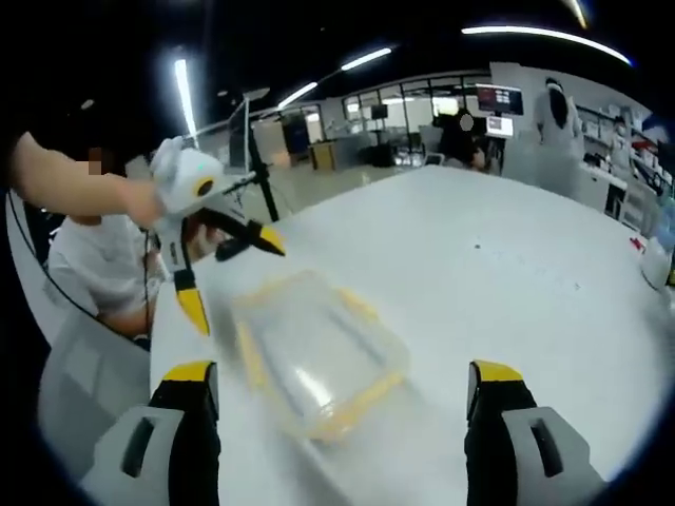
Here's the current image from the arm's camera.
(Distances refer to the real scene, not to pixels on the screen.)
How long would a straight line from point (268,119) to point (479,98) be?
about 459.1 cm
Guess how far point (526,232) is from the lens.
about 36.2 cm
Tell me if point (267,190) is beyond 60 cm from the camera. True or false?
true
